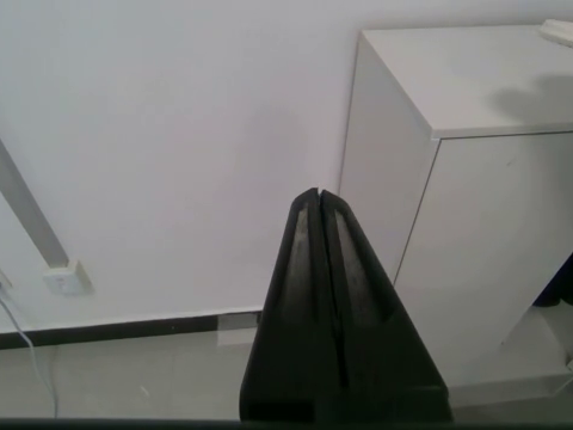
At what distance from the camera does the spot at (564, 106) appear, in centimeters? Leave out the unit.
42.6
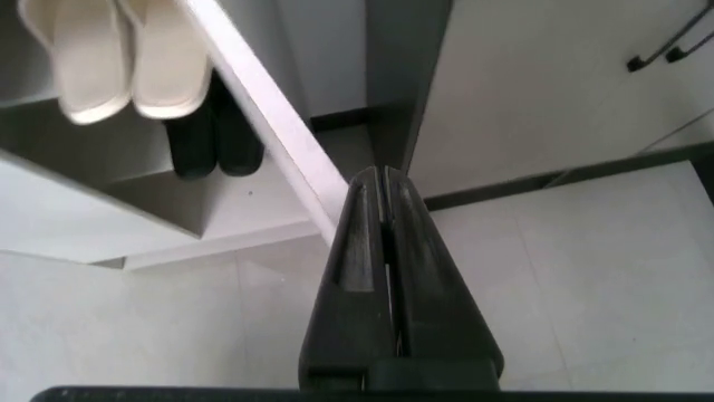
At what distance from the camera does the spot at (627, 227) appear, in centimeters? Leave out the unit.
103.1
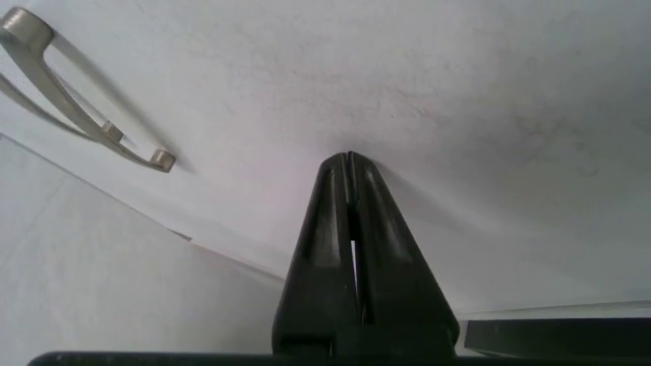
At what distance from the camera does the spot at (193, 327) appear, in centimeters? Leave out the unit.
86.6
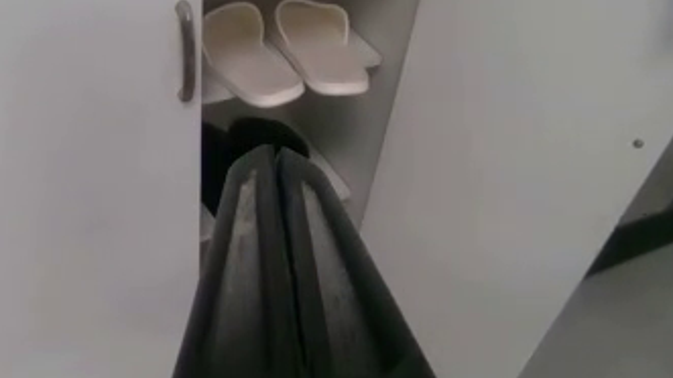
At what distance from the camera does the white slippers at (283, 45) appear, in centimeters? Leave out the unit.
82.8
